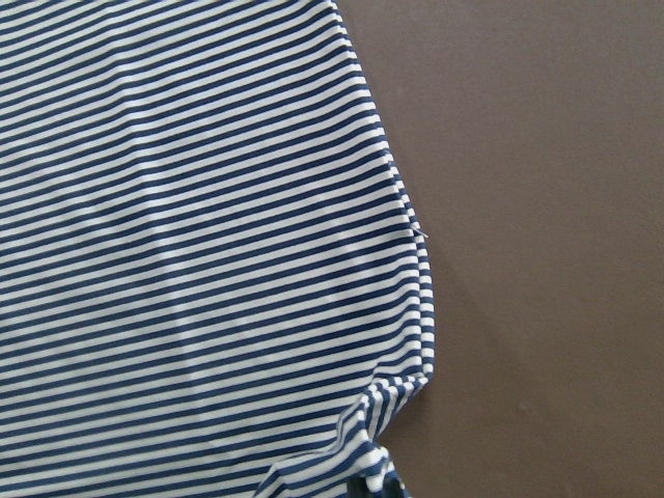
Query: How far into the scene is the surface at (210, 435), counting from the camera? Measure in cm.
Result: about 21.3 centimeters
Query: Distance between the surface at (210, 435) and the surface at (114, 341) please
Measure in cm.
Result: about 6.3 centimeters
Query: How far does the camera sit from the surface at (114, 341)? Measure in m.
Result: about 0.224 meters
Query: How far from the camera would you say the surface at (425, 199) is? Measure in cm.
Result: about 20.8 centimeters
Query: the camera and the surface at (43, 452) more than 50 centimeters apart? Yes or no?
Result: no
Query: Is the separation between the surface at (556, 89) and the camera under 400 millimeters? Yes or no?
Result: yes
